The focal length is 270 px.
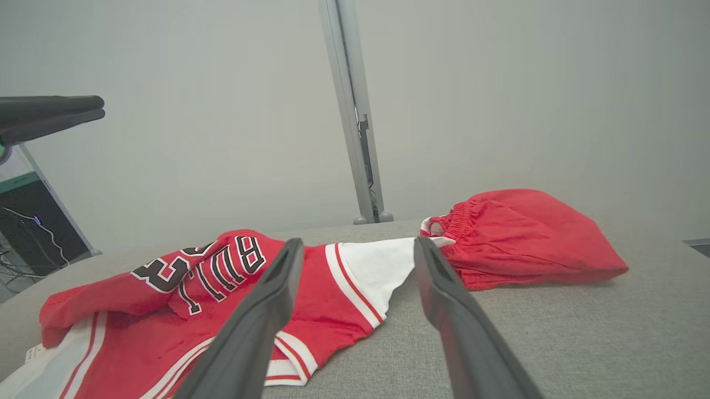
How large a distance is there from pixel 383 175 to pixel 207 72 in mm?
490

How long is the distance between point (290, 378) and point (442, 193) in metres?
0.611

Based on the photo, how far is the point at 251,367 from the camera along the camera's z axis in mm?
63

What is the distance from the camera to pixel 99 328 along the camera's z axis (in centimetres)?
28.9

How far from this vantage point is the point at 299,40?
59.2 centimetres

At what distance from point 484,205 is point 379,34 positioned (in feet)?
1.513

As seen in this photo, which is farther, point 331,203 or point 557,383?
point 331,203

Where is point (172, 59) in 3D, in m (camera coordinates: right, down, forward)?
(-0.431, -0.384, 0.635)

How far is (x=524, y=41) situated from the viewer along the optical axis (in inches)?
21.36

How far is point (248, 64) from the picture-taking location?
2.051 feet

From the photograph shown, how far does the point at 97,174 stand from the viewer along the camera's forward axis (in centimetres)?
80.2

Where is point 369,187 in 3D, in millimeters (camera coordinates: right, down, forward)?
(39, -91, 736)

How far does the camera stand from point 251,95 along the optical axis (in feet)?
2.148

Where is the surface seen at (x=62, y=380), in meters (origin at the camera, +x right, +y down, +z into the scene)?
(-0.286, 0.157, 0.250)

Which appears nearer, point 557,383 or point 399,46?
point 557,383

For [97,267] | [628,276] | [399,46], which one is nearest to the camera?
[628,276]

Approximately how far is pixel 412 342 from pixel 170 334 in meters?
0.234

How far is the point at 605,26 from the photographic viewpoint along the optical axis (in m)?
0.508

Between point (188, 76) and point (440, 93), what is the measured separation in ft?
1.958

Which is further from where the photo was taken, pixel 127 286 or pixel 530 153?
pixel 530 153

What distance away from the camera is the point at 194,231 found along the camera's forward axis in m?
0.855

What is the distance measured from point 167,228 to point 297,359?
85.3 cm

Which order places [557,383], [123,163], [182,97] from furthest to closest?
[123,163] → [182,97] → [557,383]
